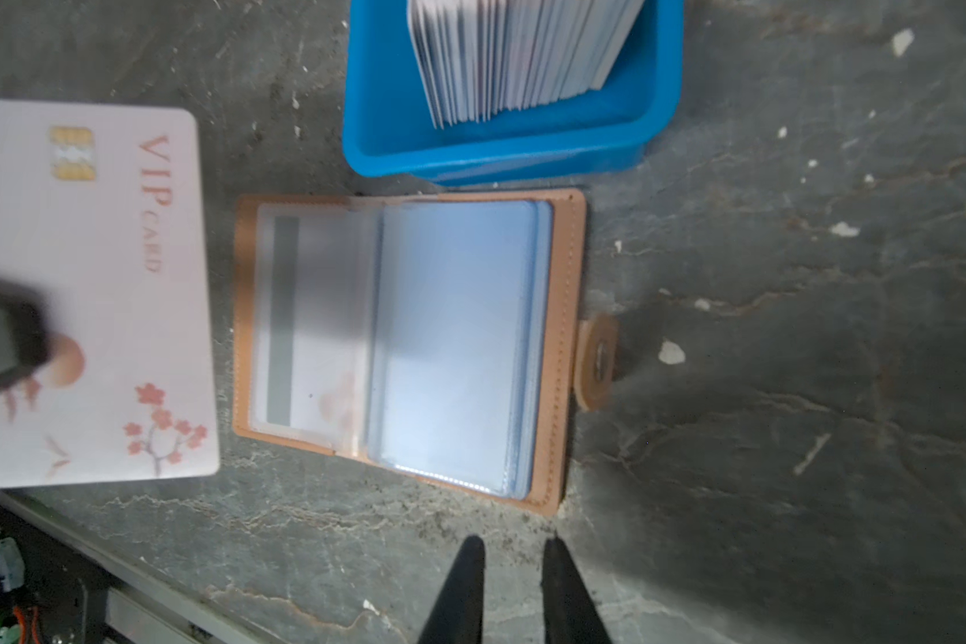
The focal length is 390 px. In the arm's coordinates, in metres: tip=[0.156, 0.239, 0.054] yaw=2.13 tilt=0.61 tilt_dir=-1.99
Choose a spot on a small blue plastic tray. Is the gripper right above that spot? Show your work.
Small blue plastic tray: pixel (386, 104)
Where the gripper would land: (565, 495)
Gap right in the picture: about -0.053 m
Gap up in the picture: about 0.123 m
Picture right, in the arm's axes = (cos(yaw), sin(yaw)) = (cos(2.13), sin(2.13)) = (-0.531, 0.848)
Picture up, in the arm's axes = (-sin(yaw), cos(yaw)) = (-0.848, -0.531)
Move = gap right * picture right + gap up * picture up = -0.053 * (-0.531, 0.848) + 0.123 * (-0.848, -0.531) = (-0.076, -0.110) m
Target = tip + move = (0.156, 0.239) + (-0.076, -0.110) = (0.080, 0.129) m
Length of the move = sqrt((-0.076)^2 + (-0.110)^2) = 0.134 m
Lined up (within 0.02 m)? 0.134 >= 0.02, so no
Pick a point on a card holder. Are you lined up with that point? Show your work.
Card holder: pixel (398, 375)
Where the gripper would land: (565, 495)
Gap right in the picture: about -0.068 m
Gap up in the picture: about 0.037 m
Picture right, in the arm's axes = (cos(yaw), sin(yaw)) = (cos(2.13), sin(2.13)) = (-0.531, 0.848)
Picture up, in the arm's axes = (-sin(yaw), cos(yaw)) = (-0.848, -0.531)
Move = gap right * picture right + gap up * picture up = -0.068 * (-0.531, 0.848) + 0.037 * (-0.848, -0.531) = (0.005, -0.077) m
Target = tip + move = (0.156, 0.239) + (0.005, -0.077) = (0.161, 0.162) m
Length of the move = sqrt(0.005^2 + (-0.077)^2) = 0.077 m
Lined up (within 0.02 m)? 0.077 >= 0.02, so no
